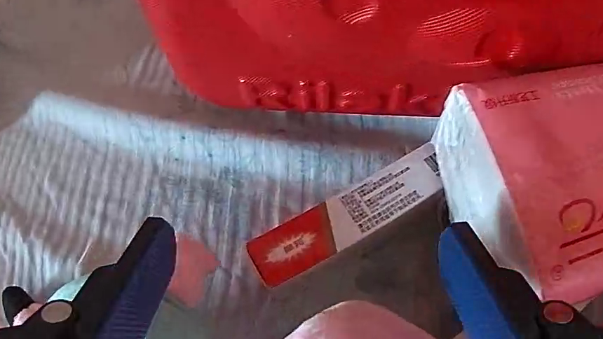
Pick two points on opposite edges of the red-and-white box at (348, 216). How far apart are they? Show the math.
Actual size ≈ 2.3 cm
Opposite edges: (337, 194), (363, 242)
Size in pixels = √((363 - 337)² + (242 - 194)²) = 55 px
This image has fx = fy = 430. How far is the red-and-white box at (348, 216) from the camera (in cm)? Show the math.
Distance from the camera = focal length × actual size / size in pixels = 430 × 2.3 / 55 = 18.0 cm
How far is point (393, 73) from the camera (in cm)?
16.5
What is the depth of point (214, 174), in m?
0.228
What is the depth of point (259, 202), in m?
0.219
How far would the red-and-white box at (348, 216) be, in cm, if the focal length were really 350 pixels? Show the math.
Distance from the camera = focal length × actual size / size in pixels = 350 × 2.3 / 55 = 14.6 cm
